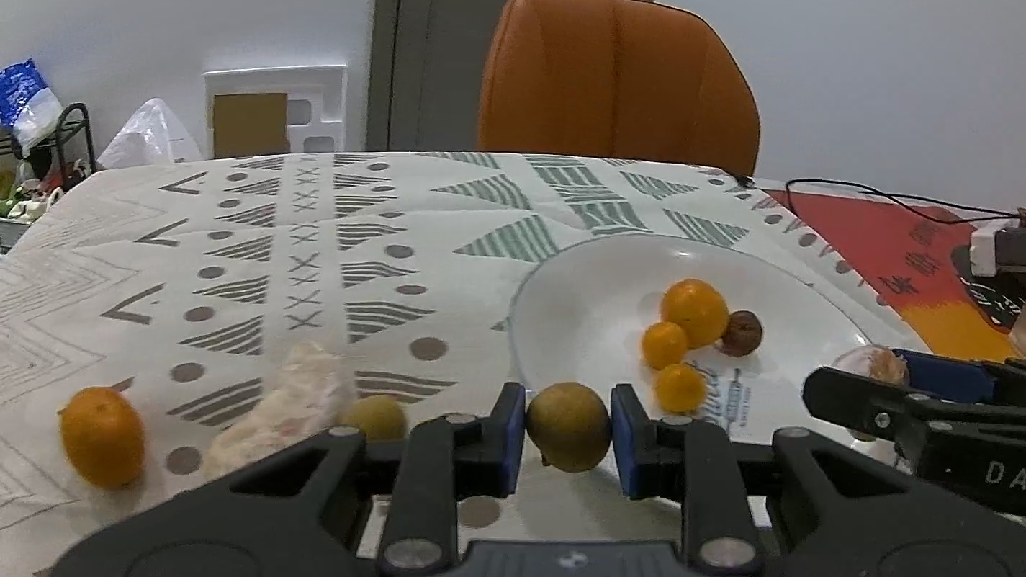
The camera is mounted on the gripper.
With equal real widths, which would appear wider in the image: the whole orange near (690,303) or the small round greenish-brown fruit near (569,426)?
the small round greenish-brown fruit
Which way must the camera pan, right or left, for the patterned cloth near (165,284) to leave the frame without ever passing the middle?
right
If a horizontal line swept down the image from its top edge, which would it touch first, the whole orange near (690,303) or the small round greenish-brown fruit near (569,426)?
the whole orange
If the photo were flipped upside down, which of the whole orange near (690,303) or the small round greenish-brown fruit near (569,426) would end up nearer the bottom edge?
the whole orange
